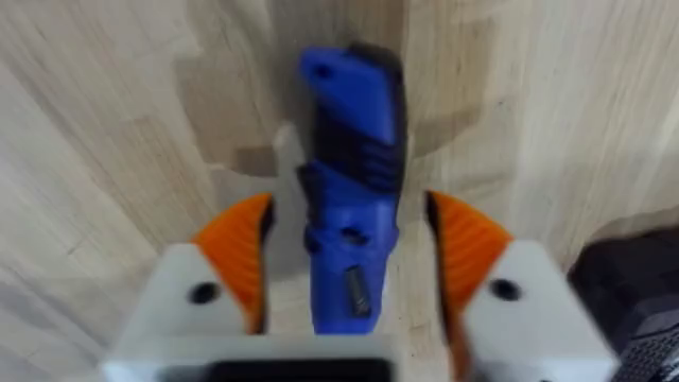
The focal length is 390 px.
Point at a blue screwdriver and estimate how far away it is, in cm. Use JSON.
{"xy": [350, 96], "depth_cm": 17.6}
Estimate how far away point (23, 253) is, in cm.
23.1
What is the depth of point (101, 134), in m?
0.19
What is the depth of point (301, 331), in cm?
33.5
